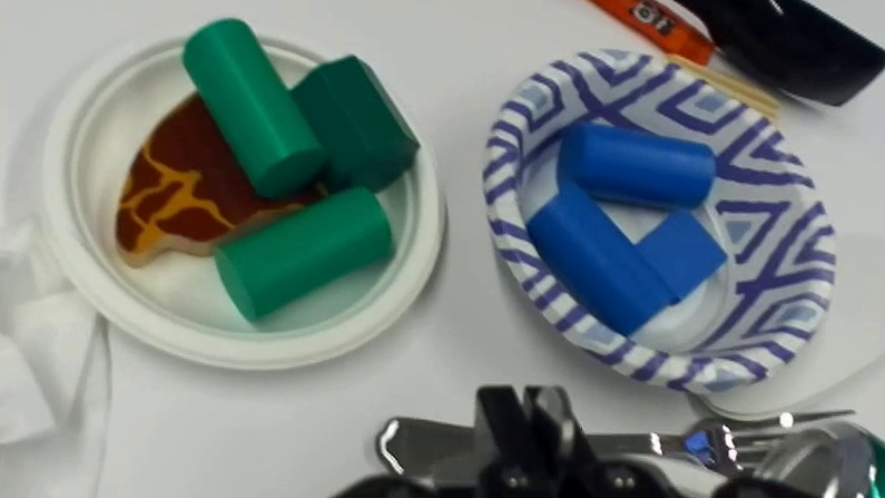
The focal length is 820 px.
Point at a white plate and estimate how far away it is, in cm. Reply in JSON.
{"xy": [163, 300], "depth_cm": 29.3}
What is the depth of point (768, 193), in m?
0.341
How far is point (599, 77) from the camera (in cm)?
34.2
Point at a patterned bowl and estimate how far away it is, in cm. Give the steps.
Position in the image: (736, 330)
Opposite edges: (492, 128), (822, 321)
Span in pixels = √((822 - 492)² + (321 - 128)²) = 382 px
Physical span ≈ 14.6 cm
Distance from the camera = focal length × physical span / span in pixels = 820 × 14.6 / 382 = 31.3 cm
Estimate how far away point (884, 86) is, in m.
0.442
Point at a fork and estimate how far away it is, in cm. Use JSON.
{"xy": [726, 445], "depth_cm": 32.3}
